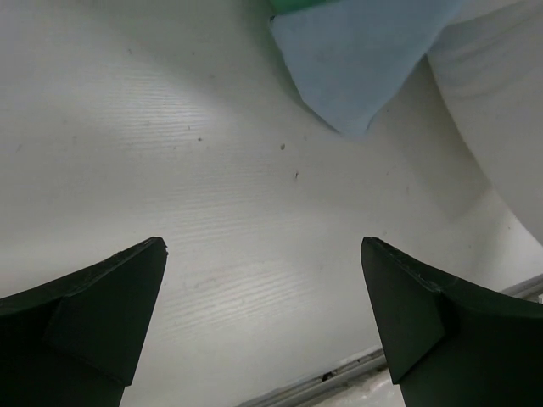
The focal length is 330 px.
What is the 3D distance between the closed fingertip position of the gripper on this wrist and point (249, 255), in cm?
12.3

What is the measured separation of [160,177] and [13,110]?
0.301ft

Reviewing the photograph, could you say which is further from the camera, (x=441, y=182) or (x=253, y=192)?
(x=441, y=182)

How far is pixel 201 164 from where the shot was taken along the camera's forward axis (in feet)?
0.814

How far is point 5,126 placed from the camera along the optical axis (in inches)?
7.60

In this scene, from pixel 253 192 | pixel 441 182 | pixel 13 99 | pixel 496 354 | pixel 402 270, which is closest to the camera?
pixel 496 354

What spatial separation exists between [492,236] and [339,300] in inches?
10.16

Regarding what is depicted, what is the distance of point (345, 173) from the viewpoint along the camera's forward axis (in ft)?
1.023

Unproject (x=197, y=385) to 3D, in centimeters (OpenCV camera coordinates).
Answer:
(-5.9, 13.7, 25.4)

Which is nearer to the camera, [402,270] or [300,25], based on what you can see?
[402,270]

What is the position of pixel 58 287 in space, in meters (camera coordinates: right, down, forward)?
(-0.059, 0.022, 0.090)

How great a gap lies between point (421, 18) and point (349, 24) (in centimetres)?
4.4

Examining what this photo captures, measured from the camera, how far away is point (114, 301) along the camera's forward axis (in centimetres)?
10.5

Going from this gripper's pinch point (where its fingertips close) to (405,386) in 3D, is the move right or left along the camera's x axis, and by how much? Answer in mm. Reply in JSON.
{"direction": "right", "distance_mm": 47}

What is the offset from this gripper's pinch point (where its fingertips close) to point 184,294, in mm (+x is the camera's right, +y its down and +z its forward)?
(-61, 48, 97)

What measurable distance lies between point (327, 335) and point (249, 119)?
0.208m

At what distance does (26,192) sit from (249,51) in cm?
18.5

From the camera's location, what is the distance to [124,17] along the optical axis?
0.219 metres

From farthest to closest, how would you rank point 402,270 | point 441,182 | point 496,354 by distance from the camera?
point 441,182, point 402,270, point 496,354

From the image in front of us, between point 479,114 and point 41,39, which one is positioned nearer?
point 41,39

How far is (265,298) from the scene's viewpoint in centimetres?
27.8

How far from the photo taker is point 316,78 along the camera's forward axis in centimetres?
25.8

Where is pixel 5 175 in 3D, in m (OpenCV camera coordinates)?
(-0.159, -0.020, 0.194)

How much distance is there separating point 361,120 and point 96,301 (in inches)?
9.90

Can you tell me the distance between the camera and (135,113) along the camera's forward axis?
22.5 centimetres

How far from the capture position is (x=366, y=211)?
0.327 m

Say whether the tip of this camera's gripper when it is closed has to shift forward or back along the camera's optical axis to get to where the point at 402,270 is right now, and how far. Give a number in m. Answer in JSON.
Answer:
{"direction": "back", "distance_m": 0.046}
